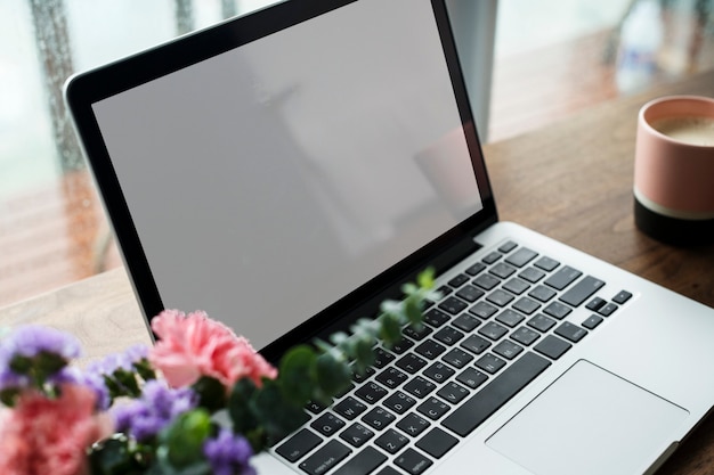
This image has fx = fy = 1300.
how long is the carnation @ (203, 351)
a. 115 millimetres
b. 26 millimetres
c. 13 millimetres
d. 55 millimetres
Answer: d.
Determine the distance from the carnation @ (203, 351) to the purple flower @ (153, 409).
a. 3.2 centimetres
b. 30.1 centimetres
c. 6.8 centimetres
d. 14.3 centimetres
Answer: a.
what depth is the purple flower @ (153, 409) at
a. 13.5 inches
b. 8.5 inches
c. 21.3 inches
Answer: c.
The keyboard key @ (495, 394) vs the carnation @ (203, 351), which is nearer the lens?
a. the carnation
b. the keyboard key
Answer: a.
